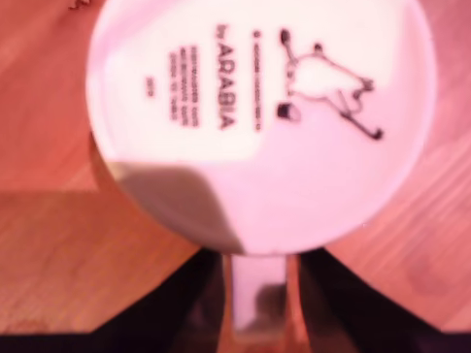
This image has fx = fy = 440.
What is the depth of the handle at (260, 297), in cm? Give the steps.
Actual span: about 1.3 cm
Endpoints: (233, 297), (285, 297)
Span in the image = 285 - 233 = 52 px
Distance from the camera = focal length * actual span / span in the image = 440 * 1.3 / 52 = 11.0 cm
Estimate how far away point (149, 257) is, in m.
0.169
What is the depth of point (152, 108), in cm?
8.8
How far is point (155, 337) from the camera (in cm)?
7.6
